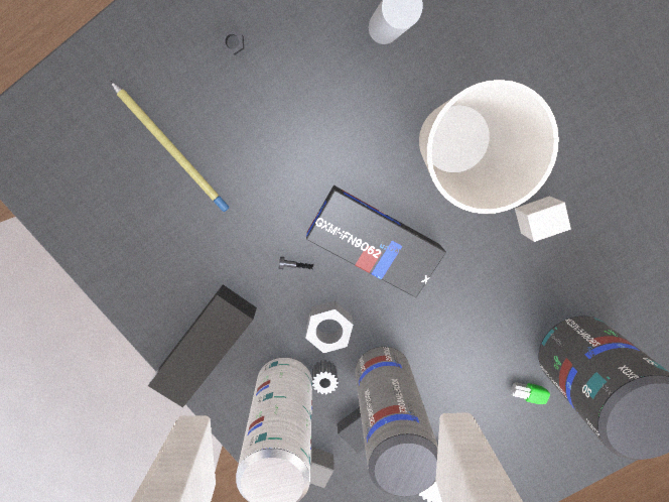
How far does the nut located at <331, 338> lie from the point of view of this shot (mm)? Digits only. 446
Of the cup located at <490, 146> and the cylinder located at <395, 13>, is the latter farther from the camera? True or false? False.
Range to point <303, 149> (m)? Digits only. 0.404
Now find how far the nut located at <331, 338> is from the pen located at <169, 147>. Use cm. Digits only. 22.0
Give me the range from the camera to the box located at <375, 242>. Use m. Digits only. 0.404
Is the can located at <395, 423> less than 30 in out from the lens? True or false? True.
